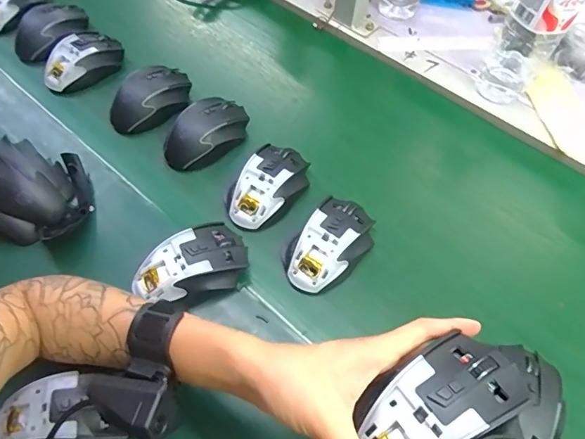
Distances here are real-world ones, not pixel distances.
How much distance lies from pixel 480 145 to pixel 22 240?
0.658 m

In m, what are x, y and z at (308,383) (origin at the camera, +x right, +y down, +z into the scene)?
(0.009, 0.097, 0.270)

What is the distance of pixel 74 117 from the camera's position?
1.970 feet

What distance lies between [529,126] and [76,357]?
0.592 meters

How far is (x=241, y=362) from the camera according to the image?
28.9 centimetres

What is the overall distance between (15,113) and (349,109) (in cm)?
51.5

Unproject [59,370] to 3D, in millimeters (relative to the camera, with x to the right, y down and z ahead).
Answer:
(-196, 127, 376)

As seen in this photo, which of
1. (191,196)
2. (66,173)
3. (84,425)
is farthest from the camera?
(191,196)

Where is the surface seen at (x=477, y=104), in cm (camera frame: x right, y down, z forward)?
(25.2, -15.8, 63.9)

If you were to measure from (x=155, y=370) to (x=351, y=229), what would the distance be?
0.241 meters

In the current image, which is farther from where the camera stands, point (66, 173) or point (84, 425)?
point (66, 173)

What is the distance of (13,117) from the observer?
576 millimetres

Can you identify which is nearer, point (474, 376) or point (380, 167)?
point (474, 376)

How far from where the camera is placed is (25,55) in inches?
24.58

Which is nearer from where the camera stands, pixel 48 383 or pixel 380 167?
pixel 48 383

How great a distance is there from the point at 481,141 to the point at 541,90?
0.378 ft

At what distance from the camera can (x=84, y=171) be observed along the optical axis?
1.695 ft

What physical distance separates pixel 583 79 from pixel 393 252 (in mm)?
403

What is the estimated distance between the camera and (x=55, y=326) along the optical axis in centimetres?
34.6

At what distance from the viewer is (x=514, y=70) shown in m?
0.622

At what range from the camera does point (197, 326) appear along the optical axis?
0.314 metres

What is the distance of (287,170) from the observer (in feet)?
1.674

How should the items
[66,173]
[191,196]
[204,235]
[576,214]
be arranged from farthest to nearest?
[576,214], [191,196], [66,173], [204,235]
